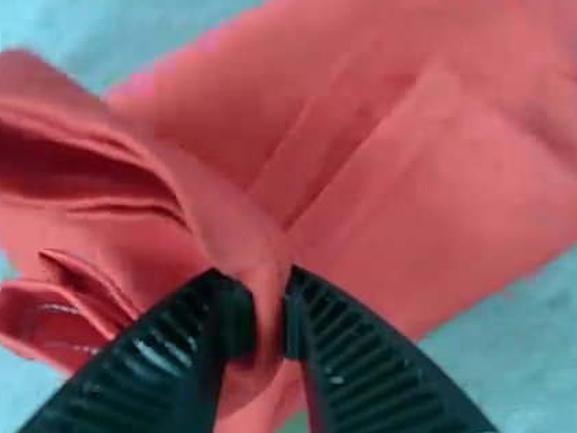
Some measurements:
### Estimate the camera's range to the red shirt at (416, 129). I need it in centimetres. Round it. Number only.
20

### the depth at the surface at (413, 295)? I need it in centimetres. Round it. Number only.
21

### Which object lies further away from the lens, the surface at (157, 119) or the surface at (528, 305)?
surface at (528, 305)

### How far apart, point to point, are the surface at (157, 119) and the surface at (422, 92)? I need it in centimetres. Round it. Number only.
9

### How far does the surface at (208, 153) lie from the point of view of this shot? I need it in centimetres. Round it. Number only.
20

